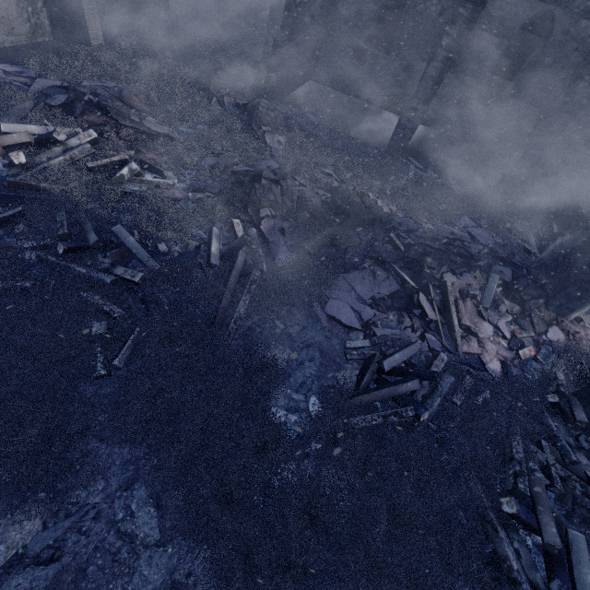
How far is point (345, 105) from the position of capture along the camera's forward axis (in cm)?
1186

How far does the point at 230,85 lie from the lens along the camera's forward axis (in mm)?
10477

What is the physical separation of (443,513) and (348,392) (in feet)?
7.13

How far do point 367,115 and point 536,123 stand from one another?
584 cm

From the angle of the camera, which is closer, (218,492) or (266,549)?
(266,549)

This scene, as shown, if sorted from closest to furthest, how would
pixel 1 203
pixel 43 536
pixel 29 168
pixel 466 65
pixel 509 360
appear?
pixel 43 536
pixel 1 203
pixel 29 168
pixel 509 360
pixel 466 65

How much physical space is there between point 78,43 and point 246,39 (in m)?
8.50

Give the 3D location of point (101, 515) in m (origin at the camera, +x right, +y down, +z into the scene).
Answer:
(-2.26, 2.58, 3.45)

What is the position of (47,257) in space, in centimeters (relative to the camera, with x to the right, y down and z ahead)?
(-424, -64, 505)

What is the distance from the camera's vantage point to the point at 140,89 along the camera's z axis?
8.89 metres

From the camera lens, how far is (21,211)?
17.0 feet

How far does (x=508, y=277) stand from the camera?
8.20 meters

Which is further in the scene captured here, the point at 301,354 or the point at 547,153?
the point at 547,153

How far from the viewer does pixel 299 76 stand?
11.3 metres

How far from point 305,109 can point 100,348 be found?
11762 mm

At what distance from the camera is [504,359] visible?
6.93 m

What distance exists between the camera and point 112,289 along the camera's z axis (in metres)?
4.87

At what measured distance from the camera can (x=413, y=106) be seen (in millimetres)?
9992

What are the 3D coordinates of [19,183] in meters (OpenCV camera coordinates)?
(-5.14, -2.08, 5.51)

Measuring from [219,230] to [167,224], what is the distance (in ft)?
3.50

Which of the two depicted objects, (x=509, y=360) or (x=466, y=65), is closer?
(x=509, y=360)

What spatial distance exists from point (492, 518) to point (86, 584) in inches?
210

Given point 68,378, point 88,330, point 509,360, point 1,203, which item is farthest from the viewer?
point 509,360
